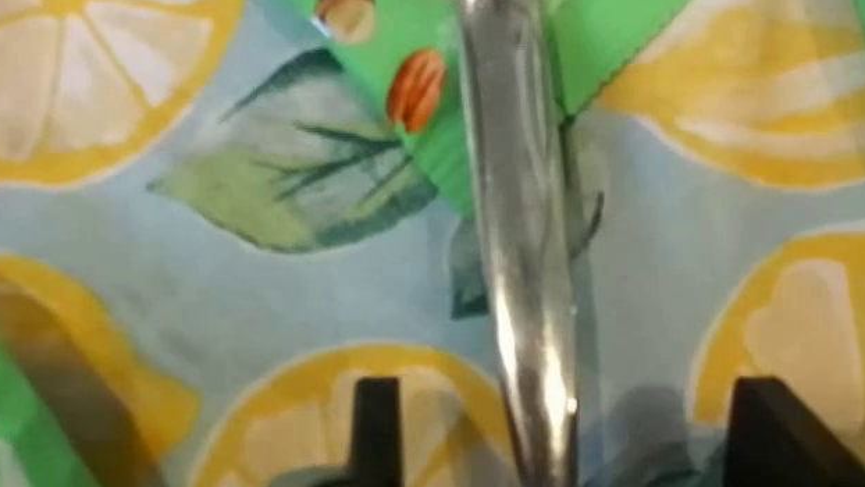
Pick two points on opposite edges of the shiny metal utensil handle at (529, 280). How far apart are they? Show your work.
Real size ~ 1.4 cm
Edge pixels: (487, 285), (572, 276)
Size in pixels = sqrt((572 - 487)**2 + (285 - 276)**2) = 85 px
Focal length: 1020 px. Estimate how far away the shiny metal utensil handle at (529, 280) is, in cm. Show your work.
Depth = focal length * real size / size in pixels = 1020 * 1.4 / 85 = 16.8 cm
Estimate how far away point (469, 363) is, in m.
0.19
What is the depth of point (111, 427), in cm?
18.4
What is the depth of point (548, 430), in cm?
16.9
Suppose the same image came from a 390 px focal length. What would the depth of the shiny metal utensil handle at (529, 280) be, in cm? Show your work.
Depth = focal length * real size / size in pixels = 390 * 1.4 / 85 = 6.4 cm
